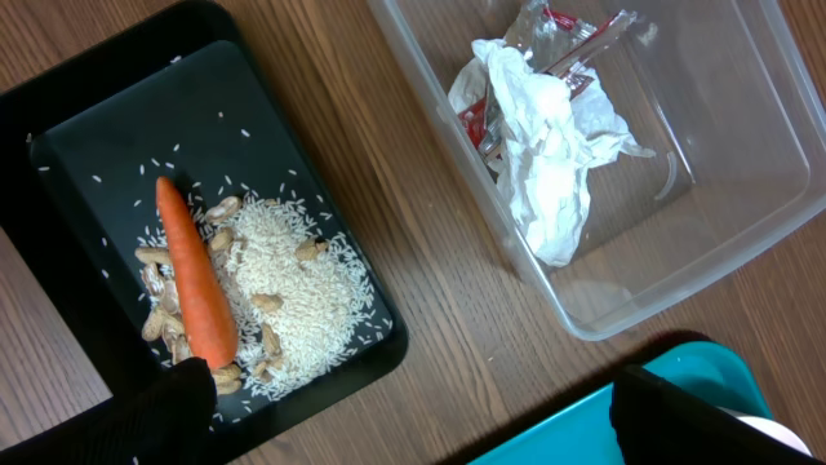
If x were measured leftward from the right edge, which of the carrot and the image centre would have the higher x, the centre or the object?
the object
If I rotate the picture 90 degrees clockwise, is the gripper below or above the carrot?
below
